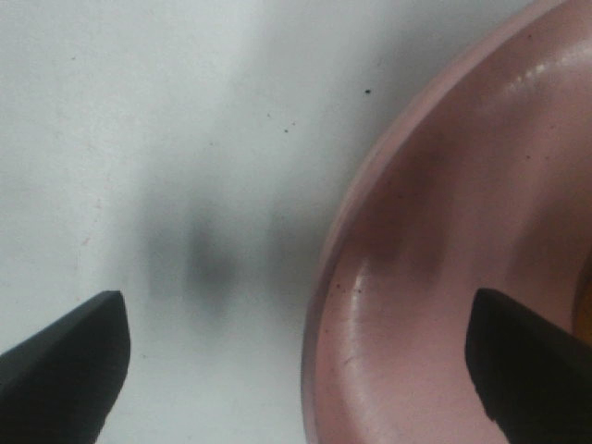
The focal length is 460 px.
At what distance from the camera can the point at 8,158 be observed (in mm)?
130

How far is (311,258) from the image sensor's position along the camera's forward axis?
5.68 inches

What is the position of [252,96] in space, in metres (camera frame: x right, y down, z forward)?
(-0.012, -0.031, 0.132)

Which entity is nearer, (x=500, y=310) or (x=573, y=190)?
(x=500, y=310)

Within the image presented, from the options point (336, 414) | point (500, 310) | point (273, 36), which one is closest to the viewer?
point (500, 310)

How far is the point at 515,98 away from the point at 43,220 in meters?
0.139

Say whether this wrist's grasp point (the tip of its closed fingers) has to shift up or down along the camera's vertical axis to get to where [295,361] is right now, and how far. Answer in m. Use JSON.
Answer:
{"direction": "down", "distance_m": 0.020}

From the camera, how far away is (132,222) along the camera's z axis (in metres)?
0.137

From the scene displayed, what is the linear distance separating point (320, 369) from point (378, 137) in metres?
0.074

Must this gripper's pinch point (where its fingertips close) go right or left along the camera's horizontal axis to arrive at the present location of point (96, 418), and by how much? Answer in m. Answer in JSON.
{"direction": "left", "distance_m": 0.044}

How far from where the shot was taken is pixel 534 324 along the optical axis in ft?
0.328

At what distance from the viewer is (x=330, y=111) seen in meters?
0.135

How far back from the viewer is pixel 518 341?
0.097 meters

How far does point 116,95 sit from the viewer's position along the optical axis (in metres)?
0.129

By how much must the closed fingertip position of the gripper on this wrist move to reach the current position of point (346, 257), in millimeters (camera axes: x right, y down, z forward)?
(15, -15, 18)

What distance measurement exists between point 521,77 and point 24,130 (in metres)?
0.138

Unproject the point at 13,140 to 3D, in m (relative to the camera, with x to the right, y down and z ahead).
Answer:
(-0.078, -0.018, 0.129)

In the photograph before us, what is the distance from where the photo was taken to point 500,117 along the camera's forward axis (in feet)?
0.432

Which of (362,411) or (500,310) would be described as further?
(362,411)

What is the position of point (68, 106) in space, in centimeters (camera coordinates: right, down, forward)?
(-6.3, -2.7, 12.8)

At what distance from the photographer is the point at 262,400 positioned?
154mm

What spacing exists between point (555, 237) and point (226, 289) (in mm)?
102

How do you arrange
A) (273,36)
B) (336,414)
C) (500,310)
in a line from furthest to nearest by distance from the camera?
(336,414)
(273,36)
(500,310)

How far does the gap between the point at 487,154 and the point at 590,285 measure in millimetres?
54

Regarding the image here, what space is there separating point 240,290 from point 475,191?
78 millimetres

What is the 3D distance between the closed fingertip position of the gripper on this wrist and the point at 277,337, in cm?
3.2

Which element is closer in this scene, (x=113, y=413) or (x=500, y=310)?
(x=500, y=310)
